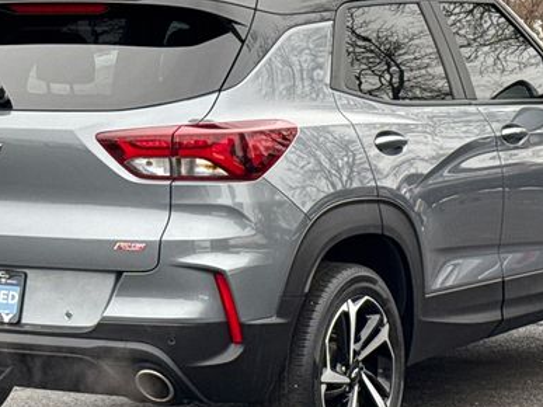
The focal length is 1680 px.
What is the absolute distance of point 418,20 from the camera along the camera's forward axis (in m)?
6.50

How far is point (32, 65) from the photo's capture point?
5.60 m

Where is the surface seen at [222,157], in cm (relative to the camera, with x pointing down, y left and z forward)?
(-14, 15, 522)

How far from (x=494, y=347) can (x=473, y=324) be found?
1930 mm

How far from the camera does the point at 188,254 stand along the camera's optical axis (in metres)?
5.16

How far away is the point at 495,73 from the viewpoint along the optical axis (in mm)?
6883

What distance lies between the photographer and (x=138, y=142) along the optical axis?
5224mm

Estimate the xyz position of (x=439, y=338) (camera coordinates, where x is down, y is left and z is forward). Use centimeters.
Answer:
(51, -63, 631)

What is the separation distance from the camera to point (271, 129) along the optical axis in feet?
17.6

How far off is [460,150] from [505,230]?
0.46 meters

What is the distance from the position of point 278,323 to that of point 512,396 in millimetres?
2152

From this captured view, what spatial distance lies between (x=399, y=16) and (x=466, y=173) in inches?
25.6

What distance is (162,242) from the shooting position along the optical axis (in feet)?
17.0

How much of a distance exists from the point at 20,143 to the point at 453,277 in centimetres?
181

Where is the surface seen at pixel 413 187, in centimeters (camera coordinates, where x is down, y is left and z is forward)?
(-6, -51, 601)

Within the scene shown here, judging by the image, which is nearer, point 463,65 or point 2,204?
point 2,204

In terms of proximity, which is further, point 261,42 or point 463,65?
point 463,65

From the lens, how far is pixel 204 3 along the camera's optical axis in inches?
217

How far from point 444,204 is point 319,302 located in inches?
35.5

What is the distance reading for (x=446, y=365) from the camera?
7852 mm
